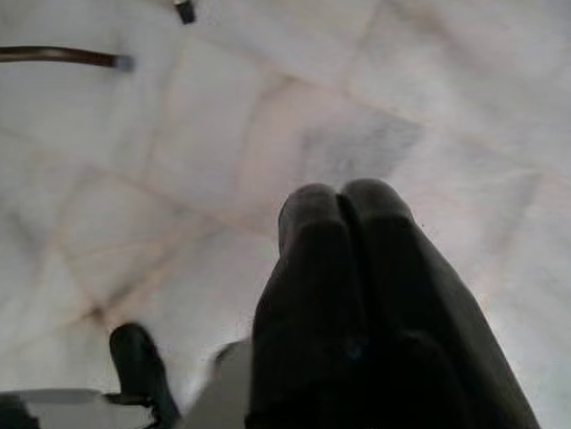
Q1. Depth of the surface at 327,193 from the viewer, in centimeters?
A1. 8.4 centimeters

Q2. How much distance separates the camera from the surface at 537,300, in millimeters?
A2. 609 millimeters

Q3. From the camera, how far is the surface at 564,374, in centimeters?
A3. 60.4 centimeters

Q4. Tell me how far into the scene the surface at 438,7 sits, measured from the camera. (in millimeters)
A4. 629 millimeters

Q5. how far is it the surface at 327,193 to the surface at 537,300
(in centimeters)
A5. 64.9 centimeters

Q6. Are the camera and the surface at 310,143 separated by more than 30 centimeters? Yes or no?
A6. yes

